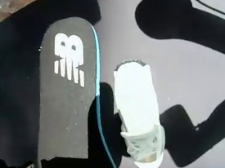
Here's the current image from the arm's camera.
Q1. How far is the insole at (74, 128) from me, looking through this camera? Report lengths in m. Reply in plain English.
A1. Roughly 0.150 m.

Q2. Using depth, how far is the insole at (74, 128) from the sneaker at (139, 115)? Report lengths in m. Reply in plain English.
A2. Straight line: 0.231 m.

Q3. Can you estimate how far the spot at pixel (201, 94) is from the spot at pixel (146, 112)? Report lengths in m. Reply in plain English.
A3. Estimated: 0.190 m.

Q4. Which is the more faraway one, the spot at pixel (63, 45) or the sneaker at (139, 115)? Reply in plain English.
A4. I'd go with the sneaker at (139, 115).

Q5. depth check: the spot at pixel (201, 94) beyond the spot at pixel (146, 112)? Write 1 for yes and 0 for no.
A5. 1

